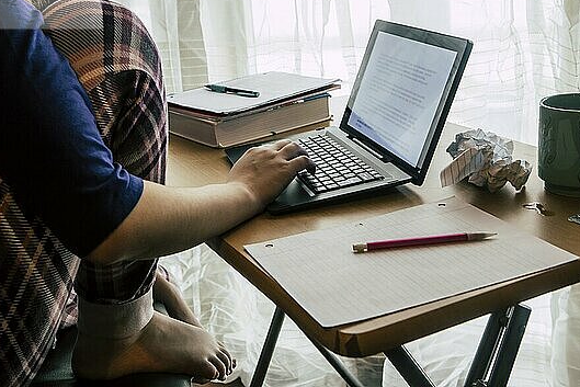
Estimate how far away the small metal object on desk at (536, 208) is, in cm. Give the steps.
Edges: (523, 203), (552, 214)
True span parallel to the image plane ≈ 3.4 cm
Span in pixels = sqrt((552 - 523)^2 + (214 - 203)^2) = 31 px
Focal length ≈ 820 px
Distance = focal length * true span / span in pixels = 820 * 3.4 / 31 = 89.9 cm
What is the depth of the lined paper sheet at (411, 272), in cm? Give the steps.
Edges: (245, 247), (575, 258)
True span parallel to the image plane ≈ 31.9 cm
Span in pixels = sqrt((575 - 245)^2 + (258 - 247)^2) = 330 px
Distance = focal length * true span / span in pixels = 820 * 31.9 / 330 = 79.3 cm
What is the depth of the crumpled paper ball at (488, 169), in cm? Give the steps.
Edges: (447, 148), (531, 172)
True span parallel to the image plane ≈ 10.4 cm
Span in pixels = sqrt((531 - 447)^2 + (172 - 148)^2) = 87 px
Distance = focal length * true span / span in pixels = 820 * 10.4 / 87 = 98.0 cm
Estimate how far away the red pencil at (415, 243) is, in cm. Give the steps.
Edges: (351, 248), (496, 234)
True span parallel to the image plane ≈ 14.8 cm
Span in pixels = sqrt((496 - 351)^2 + (248 - 234)^2) = 146 px
Distance = focal length * true span / span in pixels = 820 * 14.8 / 146 = 83.1 cm
